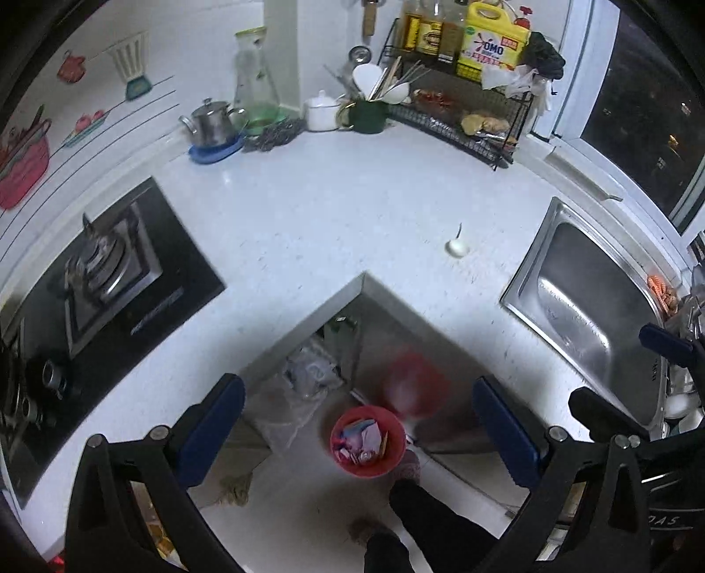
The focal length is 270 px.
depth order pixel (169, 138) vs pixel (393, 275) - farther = pixel (169, 138)
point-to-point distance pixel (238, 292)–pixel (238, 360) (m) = 0.080
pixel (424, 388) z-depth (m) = 0.436
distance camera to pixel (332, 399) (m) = 0.944
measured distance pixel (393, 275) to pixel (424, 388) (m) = 0.238
